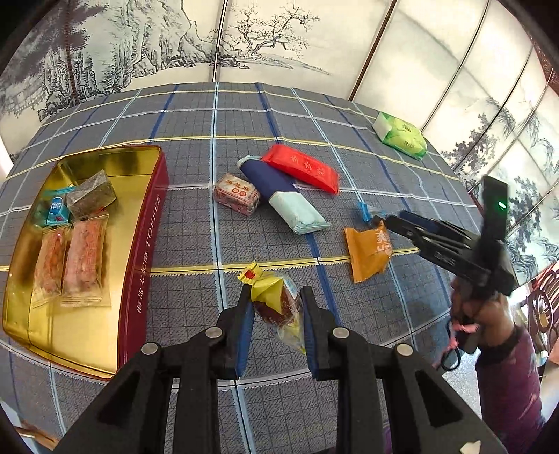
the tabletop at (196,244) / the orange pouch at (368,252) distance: 7 inches
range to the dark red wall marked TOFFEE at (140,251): 6 inches
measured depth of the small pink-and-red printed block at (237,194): 9 inches
